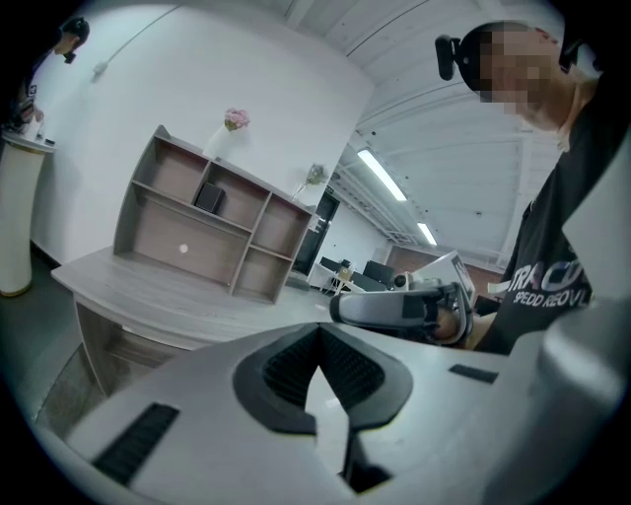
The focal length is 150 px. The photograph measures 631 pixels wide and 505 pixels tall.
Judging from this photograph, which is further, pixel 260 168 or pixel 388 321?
pixel 260 168

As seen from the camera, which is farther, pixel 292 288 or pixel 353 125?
pixel 292 288

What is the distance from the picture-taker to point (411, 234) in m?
4.302

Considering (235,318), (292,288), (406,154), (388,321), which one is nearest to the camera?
(388,321)

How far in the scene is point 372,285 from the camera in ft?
8.258

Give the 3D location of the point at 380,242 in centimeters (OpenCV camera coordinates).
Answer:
(236.2, -35.7, 520.7)

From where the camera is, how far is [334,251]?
4407mm

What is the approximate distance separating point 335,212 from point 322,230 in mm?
680

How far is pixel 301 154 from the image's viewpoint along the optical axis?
0.773m

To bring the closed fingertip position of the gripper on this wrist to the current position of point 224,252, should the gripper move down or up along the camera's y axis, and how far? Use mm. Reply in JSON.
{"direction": "up", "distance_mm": 48}

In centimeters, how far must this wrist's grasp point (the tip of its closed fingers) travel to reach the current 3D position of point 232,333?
45.3

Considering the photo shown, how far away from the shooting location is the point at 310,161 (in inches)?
31.84

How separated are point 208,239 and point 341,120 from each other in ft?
3.725

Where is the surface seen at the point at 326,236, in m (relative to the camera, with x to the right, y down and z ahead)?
(0.315, -0.444, 4.183)

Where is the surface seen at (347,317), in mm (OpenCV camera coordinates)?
(24, 48, 104)

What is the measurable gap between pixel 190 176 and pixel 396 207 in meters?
3.898

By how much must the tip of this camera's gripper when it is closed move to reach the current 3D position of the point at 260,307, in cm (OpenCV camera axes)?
(-26.7, 20.9, 54.6)

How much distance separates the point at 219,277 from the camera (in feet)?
2.233

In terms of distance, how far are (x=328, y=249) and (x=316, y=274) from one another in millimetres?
851

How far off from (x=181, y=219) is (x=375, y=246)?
5.383 metres

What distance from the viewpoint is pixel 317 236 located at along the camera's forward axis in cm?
396.8

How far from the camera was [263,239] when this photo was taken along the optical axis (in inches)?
30.44

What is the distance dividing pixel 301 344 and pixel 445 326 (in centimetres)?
14.0

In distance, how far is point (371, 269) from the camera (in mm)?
2741

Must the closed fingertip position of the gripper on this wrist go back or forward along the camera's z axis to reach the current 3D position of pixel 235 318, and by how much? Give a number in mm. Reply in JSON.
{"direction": "forward", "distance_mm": 377}

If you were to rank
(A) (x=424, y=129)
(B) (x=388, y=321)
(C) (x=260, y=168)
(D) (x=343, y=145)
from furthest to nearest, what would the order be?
(A) (x=424, y=129) → (D) (x=343, y=145) → (C) (x=260, y=168) → (B) (x=388, y=321)

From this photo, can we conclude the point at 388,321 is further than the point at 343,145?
No
